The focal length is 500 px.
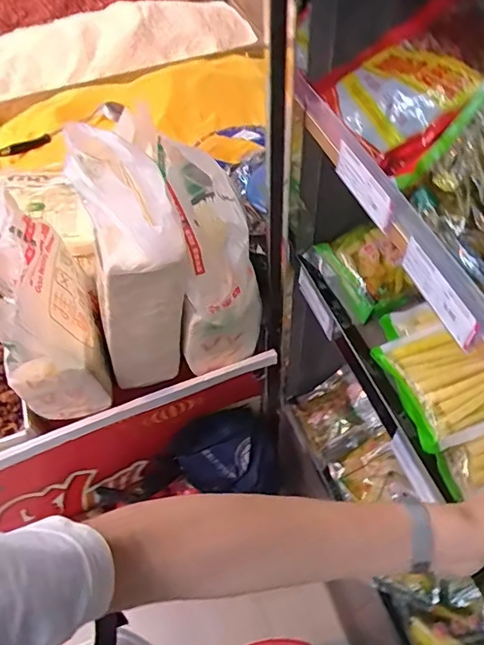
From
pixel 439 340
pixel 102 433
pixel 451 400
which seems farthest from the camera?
pixel 102 433

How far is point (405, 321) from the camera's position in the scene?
2.130 feet

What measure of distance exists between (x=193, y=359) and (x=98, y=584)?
596 millimetres

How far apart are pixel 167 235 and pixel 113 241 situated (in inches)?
4.33

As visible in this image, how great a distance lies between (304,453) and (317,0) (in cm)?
83.2

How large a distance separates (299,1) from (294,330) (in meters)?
0.536

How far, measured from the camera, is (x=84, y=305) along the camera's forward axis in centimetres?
85.4

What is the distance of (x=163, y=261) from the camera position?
0.673 metres

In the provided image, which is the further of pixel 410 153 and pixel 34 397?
pixel 34 397

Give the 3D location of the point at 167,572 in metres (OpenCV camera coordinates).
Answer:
(-0.055, 0.184, 0.368)

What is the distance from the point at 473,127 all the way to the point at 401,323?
291mm

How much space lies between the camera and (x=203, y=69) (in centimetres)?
138.4

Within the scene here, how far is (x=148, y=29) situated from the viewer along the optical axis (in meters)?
1.468

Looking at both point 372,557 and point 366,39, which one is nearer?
point 372,557

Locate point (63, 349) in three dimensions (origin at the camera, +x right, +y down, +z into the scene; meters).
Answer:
(-0.277, 0.042, 0.777)

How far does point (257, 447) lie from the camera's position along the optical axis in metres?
1.141

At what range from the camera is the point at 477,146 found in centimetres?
40.0

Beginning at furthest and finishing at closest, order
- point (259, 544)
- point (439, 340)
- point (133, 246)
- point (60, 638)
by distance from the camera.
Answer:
point (133, 246)
point (439, 340)
point (259, 544)
point (60, 638)

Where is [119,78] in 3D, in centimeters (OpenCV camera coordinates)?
(-36.8, -73.2, 150.4)

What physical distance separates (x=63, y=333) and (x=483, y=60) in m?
0.643

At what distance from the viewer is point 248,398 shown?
3.852 ft

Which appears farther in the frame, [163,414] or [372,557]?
[163,414]

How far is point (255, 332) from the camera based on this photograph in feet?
3.044
